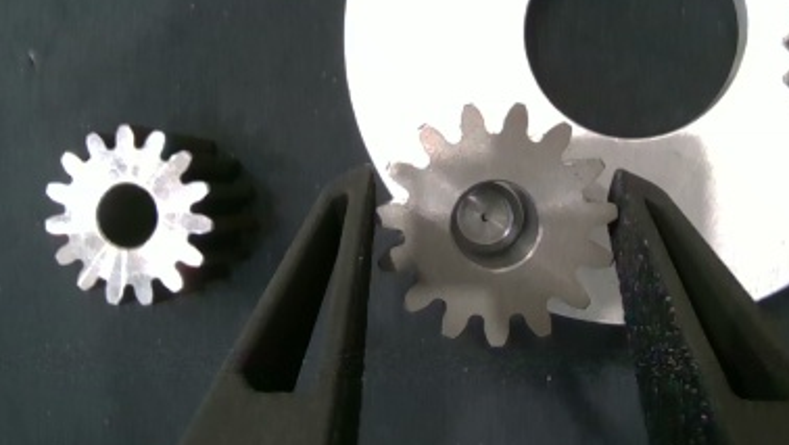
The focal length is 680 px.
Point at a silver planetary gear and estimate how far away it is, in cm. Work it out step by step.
Pixel: (497, 220)
Edges: (470, 105), (523, 319)
Size in the image = √((523 - 470)² + (319 - 105)²) = 220 px
Actual size ≈ 3.7 cm
Distance from the camera = focal length · actual size / size in the image = 680 · 3.7 / 220 = 11.4 cm
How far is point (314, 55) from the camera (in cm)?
17.4
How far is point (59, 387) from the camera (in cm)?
18.6
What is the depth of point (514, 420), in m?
0.173
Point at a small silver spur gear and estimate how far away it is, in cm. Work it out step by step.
Pixel: (126, 222)
Edges: (129, 128), (129, 285)
Size in the image = 285 - 128 = 157 px
Actual size ≈ 3.6 cm
Distance from the camera = focal length · actual size / size in the image = 680 · 3.6 / 157 = 15.6 cm
